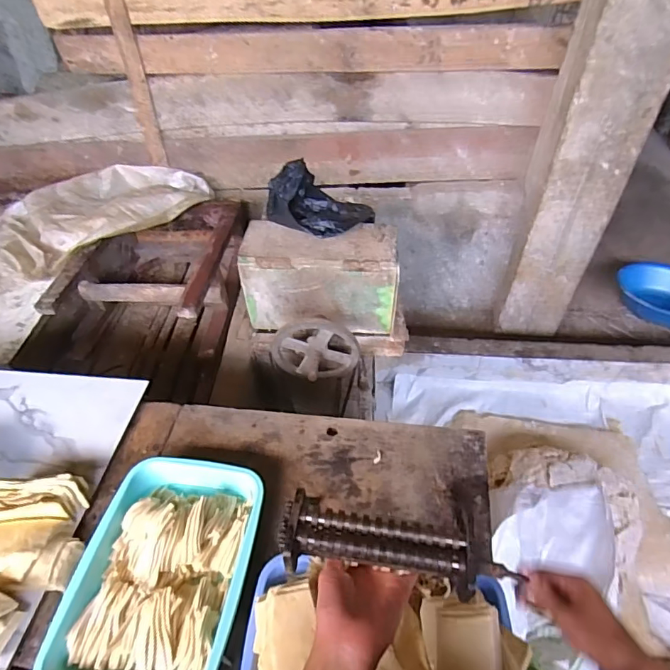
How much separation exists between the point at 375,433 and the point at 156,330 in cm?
96.4

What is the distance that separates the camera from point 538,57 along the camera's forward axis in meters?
1.438

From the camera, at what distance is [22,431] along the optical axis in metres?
0.824

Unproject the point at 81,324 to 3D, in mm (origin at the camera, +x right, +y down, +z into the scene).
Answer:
(-777, -32, 1460)

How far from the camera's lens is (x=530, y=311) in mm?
1895

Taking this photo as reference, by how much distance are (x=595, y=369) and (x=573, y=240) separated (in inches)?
18.62

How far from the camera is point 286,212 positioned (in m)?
1.038

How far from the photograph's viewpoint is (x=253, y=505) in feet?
2.235

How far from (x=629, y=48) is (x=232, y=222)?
1.181 meters

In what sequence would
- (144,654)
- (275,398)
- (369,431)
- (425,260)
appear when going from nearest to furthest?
(144,654)
(369,431)
(275,398)
(425,260)

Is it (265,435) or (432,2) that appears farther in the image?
(432,2)

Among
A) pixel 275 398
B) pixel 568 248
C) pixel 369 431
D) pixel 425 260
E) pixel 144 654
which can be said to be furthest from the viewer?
pixel 425 260

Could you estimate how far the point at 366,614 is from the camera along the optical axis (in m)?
0.422

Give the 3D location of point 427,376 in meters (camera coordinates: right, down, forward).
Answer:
(0.345, 0.155, 1.769)

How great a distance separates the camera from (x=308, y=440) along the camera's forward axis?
0.795 meters

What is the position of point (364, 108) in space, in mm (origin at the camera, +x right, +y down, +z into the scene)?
(98, -754, 1586)

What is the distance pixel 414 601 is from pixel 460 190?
150.6 centimetres

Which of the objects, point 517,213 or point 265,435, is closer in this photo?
point 265,435

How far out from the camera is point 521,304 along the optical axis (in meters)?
1.879

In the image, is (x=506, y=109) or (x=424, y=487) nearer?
(x=424, y=487)

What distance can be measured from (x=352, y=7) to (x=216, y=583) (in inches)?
58.58

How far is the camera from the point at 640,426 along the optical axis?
5.579 ft

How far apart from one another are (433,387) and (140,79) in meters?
1.432
